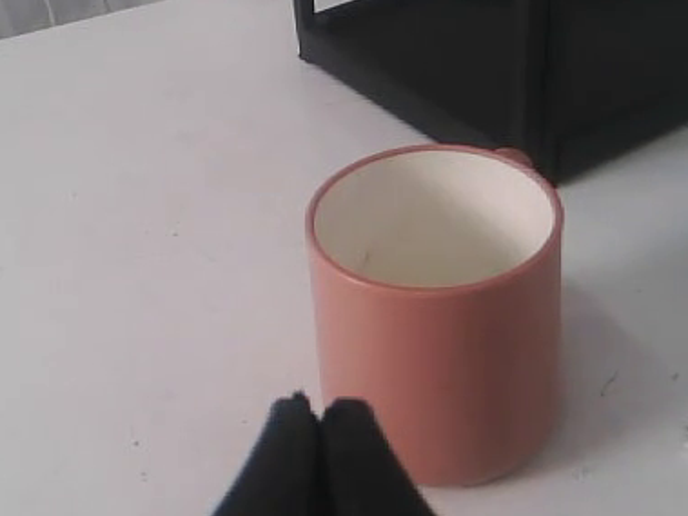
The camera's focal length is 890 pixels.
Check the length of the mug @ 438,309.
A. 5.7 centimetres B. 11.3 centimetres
B.
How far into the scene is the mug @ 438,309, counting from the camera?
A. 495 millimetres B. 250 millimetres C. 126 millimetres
B.
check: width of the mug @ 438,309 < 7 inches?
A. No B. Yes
B.
